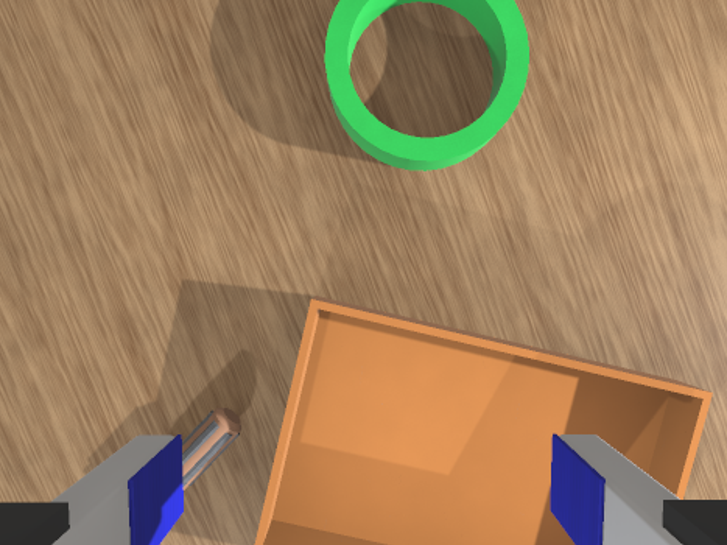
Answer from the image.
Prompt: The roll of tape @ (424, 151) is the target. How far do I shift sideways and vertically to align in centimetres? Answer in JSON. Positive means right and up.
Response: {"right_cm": 2.7, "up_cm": 10.7}

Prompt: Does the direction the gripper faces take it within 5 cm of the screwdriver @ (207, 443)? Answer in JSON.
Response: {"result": false}

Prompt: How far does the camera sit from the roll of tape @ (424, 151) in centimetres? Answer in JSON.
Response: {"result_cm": 23.4}

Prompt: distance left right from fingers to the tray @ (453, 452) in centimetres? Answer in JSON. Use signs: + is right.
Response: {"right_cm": 4.7}

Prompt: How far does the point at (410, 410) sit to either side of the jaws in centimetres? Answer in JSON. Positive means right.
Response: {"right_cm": 2.3}

